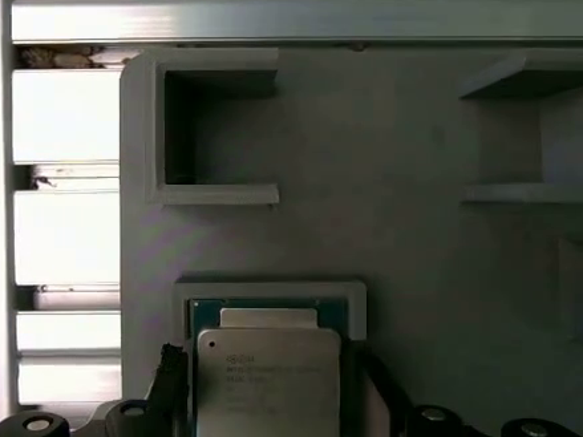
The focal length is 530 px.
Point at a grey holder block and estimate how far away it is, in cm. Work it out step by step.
Position in the image: (185, 81)
Opposite edges: (199, 50), (202, 204)
Apparent span = √((202 − 199)² + (204 − 50)²) = 154 px
Physical span ≈ 3.8 cm
Distance = focal length × physical span ÷ apparent span = 530 × 3.8 ÷ 154 = 13.1 cm
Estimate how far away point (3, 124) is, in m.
0.171
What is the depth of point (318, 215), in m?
0.165
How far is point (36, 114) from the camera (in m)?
0.171
